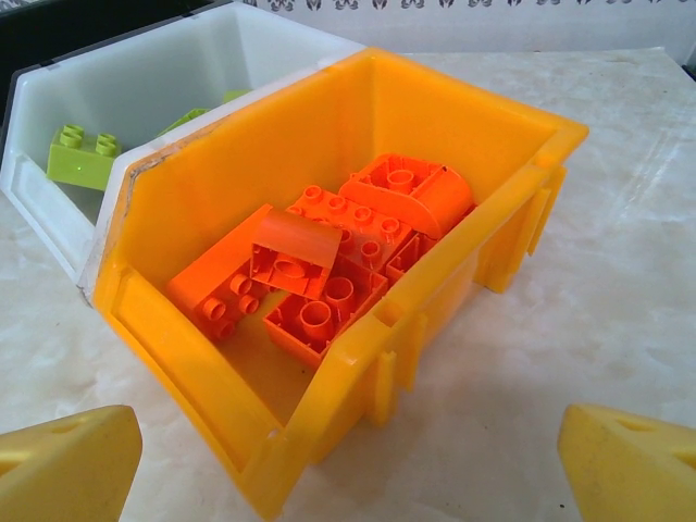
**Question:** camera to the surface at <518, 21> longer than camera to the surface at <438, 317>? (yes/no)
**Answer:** yes

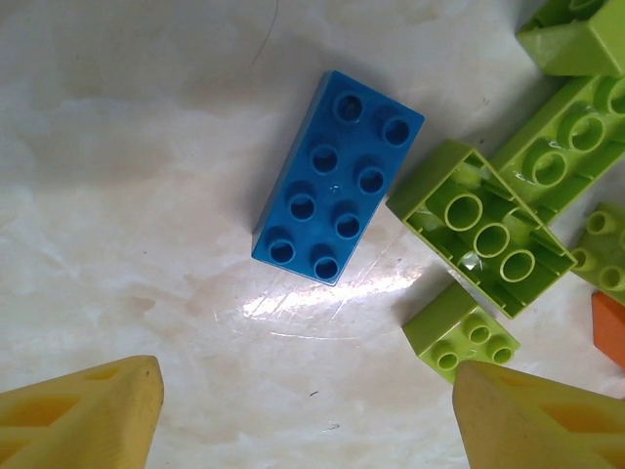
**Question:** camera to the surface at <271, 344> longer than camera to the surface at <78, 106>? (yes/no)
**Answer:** yes

